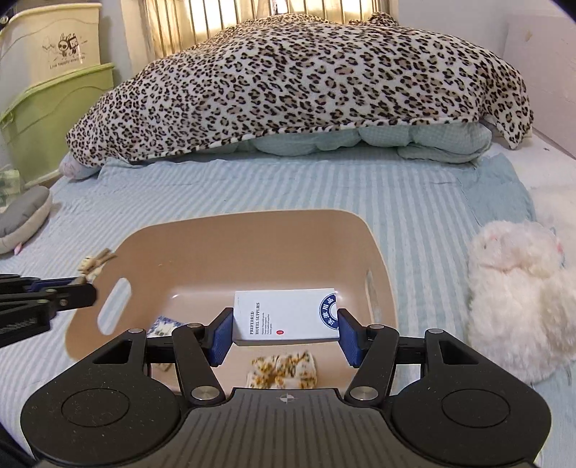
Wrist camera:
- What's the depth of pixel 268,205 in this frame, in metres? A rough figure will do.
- I'd estimate 0.53 m.
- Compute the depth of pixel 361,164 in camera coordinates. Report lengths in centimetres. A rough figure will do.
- Looks like 64 cm.
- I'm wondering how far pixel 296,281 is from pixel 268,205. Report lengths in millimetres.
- Just about 231 mm.
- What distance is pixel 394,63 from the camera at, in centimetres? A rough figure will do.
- I'd say 47 cm.
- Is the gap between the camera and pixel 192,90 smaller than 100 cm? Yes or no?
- yes
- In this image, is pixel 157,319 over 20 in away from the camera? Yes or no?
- no
